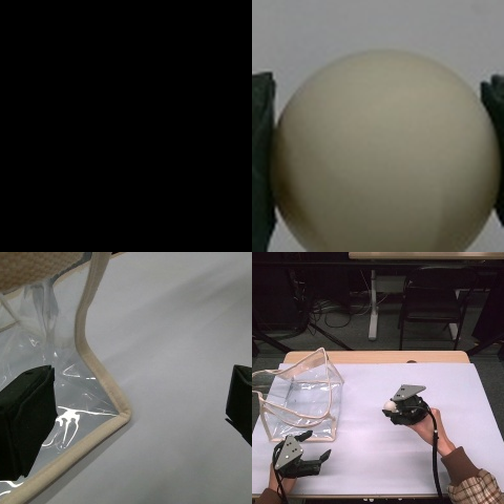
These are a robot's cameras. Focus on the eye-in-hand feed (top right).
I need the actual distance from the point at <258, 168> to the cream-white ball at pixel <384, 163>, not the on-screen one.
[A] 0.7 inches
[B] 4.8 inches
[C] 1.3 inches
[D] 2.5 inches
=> A
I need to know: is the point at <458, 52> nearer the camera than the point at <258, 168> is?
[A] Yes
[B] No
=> B
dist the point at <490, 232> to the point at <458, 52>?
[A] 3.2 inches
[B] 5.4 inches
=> A
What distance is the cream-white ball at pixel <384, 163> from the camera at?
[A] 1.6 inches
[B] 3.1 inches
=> B
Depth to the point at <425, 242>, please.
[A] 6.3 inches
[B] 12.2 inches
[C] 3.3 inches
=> C
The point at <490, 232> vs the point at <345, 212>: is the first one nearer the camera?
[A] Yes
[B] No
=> B
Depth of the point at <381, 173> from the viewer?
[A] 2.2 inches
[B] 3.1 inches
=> B
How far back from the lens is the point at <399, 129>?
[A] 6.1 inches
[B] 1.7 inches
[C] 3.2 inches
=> C
